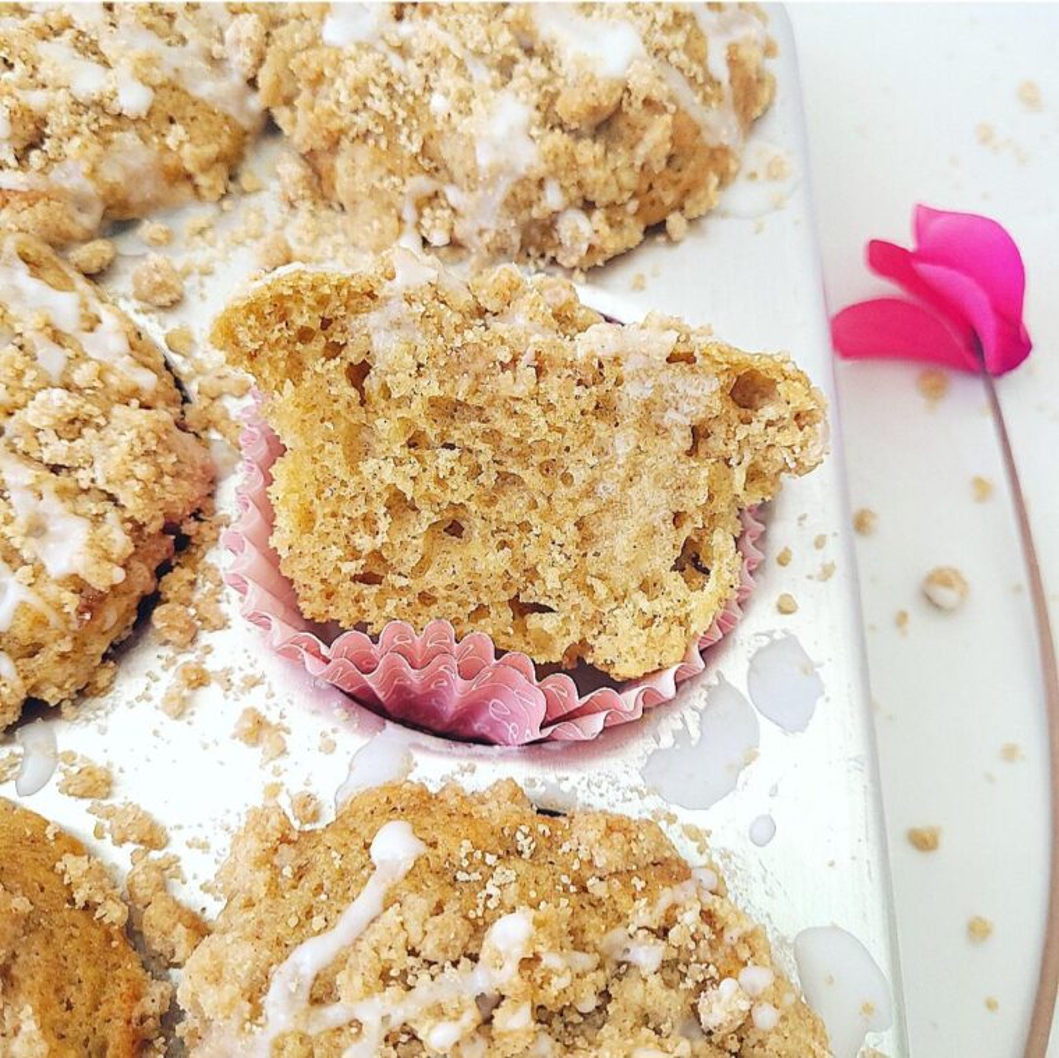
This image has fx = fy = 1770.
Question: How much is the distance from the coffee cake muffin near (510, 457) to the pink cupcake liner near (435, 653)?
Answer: about 0.025 metres

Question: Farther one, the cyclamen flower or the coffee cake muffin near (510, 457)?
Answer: the cyclamen flower

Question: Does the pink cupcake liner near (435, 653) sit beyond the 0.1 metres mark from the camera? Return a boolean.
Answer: true

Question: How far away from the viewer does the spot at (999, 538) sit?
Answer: about 0.255 metres

